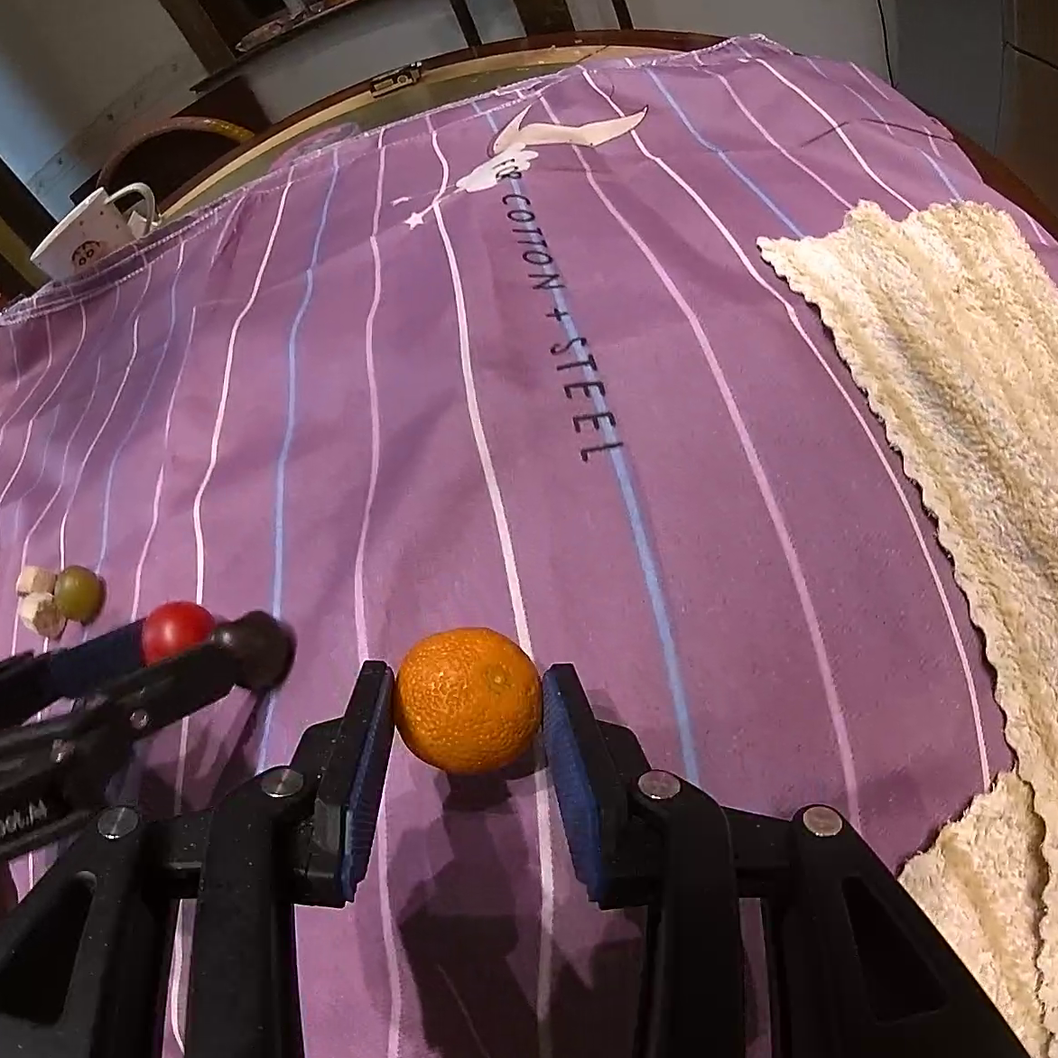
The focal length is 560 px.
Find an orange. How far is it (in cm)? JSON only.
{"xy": [468, 691], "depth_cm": 11.0}
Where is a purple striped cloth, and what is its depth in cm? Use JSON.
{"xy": [373, 401], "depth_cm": 21.9}
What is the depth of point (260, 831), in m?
0.065
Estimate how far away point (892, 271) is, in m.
0.149
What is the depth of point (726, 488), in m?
0.155
